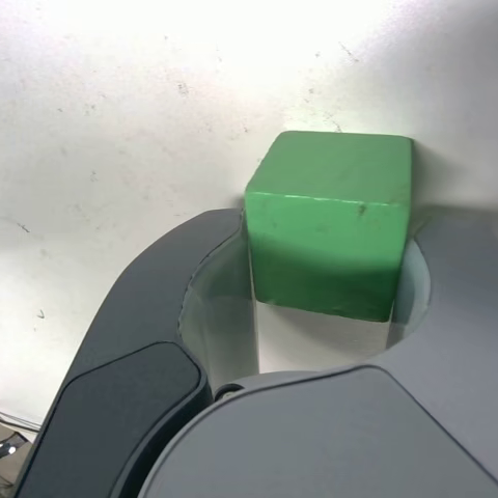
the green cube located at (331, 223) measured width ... 4 centimeters
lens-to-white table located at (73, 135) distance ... 16 centimeters
